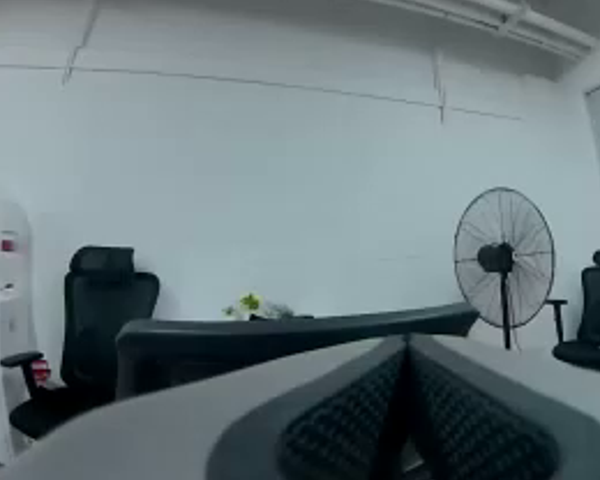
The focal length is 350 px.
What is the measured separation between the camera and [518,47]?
257.0 centimetres

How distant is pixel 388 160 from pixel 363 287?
85.4cm

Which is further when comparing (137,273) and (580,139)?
(580,139)

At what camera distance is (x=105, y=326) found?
1.804 metres

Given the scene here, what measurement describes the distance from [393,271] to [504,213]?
784 mm

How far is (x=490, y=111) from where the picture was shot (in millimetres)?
2413

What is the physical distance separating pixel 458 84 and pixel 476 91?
0.614 ft

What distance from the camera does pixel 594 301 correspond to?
196.4 centimetres

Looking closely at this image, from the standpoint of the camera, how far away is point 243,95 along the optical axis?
2142 mm

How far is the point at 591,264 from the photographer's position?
7.779 ft

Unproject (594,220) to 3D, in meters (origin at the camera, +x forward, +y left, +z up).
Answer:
(2.299, -2.488, 0.064)

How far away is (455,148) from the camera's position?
2.314 meters

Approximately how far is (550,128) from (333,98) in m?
2.074

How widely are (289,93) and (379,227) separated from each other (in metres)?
1.056

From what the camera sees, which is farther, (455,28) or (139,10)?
(455,28)

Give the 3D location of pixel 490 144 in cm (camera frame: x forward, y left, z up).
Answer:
(236.4, -147.1, 73.1)

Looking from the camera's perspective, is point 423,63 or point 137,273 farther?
point 423,63

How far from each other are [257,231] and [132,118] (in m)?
1.011

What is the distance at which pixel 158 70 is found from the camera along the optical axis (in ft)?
6.857

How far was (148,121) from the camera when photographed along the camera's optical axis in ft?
6.733

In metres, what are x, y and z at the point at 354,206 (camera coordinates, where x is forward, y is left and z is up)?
(2.165, -0.331, 0.205)
